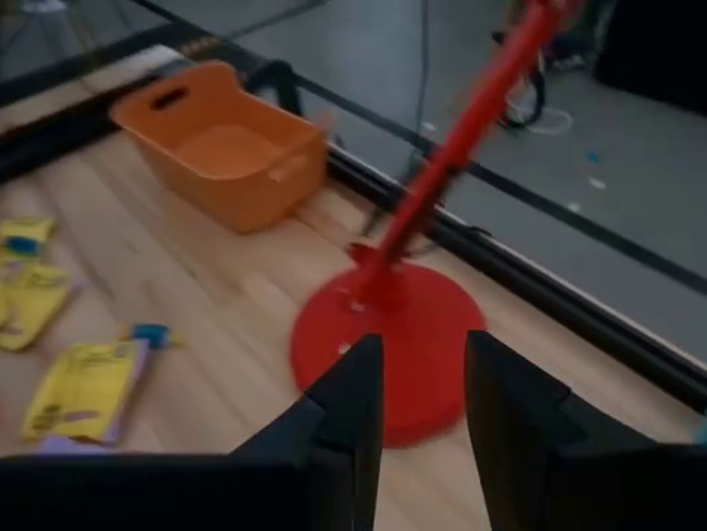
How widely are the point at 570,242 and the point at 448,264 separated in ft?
4.195

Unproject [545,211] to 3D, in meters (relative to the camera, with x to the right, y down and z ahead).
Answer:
(0.666, -0.186, 1.638)

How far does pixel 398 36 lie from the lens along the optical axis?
2688 millimetres

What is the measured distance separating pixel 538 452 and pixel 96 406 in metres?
0.355

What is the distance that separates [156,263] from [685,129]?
2.162 metres

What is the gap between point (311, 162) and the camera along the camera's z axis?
457 mm

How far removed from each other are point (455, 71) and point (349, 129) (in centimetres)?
69.1

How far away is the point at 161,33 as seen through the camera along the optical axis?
2.917m

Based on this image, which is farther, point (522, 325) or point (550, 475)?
point (522, 325)

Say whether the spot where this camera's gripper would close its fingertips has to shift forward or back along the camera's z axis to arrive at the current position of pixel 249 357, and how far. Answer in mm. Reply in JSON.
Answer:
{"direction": "forward", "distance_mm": 265}

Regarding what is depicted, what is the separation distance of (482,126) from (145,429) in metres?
0.306

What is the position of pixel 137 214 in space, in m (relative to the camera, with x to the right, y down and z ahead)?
(-0.221, -0.052, 0.497)

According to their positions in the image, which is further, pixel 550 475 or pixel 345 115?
pixel 345 115

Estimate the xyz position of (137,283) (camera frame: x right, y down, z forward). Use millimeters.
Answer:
(-193, 17, 433)

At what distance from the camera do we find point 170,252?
18.00 inches

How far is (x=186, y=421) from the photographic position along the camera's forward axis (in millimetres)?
343

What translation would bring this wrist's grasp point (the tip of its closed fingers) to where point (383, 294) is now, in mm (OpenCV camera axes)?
(8, 1, 223)

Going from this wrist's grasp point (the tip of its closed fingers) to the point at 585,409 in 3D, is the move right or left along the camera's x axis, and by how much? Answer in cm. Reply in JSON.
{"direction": "right", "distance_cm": 2.0}

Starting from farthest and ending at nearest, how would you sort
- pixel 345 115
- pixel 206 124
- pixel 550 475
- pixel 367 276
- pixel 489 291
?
pixel 345 115, pixel 206 124, pixel 489 291, pixel 367 276, pixel 550 475

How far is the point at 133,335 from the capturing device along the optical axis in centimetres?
38.5

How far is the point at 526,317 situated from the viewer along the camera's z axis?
14.83 inches

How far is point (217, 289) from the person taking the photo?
42.2 cm

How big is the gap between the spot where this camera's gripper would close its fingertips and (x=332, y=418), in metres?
0.045

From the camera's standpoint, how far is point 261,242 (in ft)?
1.500

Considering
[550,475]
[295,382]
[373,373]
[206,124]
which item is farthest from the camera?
[206,124]

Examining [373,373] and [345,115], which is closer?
[373,373]

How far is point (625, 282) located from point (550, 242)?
253 millimetres
